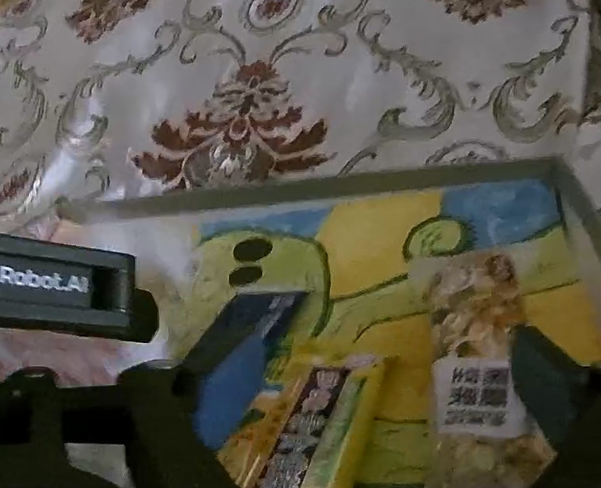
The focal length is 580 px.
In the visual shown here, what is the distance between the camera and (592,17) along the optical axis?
0.474m

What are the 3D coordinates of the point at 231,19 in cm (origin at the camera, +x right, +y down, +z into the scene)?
(-7.4, -22.3, 55.6)

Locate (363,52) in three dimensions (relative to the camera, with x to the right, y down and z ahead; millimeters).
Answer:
(54, -170, 503)

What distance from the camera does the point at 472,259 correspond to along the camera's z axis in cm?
24.1

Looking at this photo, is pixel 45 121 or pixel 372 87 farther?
pixel 45 121

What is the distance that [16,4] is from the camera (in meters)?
0.862

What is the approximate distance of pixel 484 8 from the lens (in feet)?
1.628

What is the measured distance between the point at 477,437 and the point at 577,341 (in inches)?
3.51

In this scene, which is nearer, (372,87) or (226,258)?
(226,258)

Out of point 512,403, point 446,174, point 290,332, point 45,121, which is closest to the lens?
point 512,403

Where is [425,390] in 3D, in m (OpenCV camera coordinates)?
(0.048, 0.058, 0.223)

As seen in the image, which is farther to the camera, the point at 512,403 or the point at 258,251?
the point at 258,251

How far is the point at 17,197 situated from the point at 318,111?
10.59 inches

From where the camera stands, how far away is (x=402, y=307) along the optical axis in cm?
27.7

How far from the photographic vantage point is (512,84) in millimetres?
446

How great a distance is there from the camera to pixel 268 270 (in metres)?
0.332

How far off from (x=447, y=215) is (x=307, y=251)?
8.3 centimetres

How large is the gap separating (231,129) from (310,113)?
68 millimetres

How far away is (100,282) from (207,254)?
8.66 inches

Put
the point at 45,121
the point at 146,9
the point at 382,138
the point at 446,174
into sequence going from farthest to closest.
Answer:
the point at 146,9 > the point at 45,121 > the point at 382,138 > the point at 446,174

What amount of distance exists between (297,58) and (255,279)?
26.5 centimetres

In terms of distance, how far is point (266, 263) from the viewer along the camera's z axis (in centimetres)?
33.8

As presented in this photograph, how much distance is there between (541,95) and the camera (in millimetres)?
422
